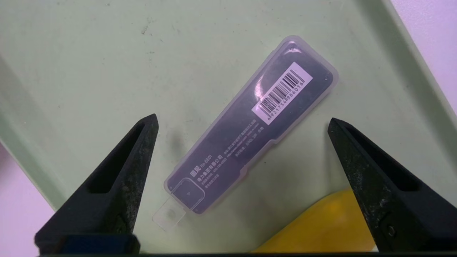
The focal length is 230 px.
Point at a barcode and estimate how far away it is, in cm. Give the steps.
Position in the image: (294, 79)
Edges: (259, 117), (303, 69)
Apparent span = sqrt((303 - 259)**2 + (117 - 69)**2) = 65 px
Physical span ~ 3.4 cm
Distance = focal length * physical span / apparent span = 230 * 3.4 / 65 = 12.0 cm
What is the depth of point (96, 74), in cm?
16.4
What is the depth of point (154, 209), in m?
0.18
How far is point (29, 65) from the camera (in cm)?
17.6
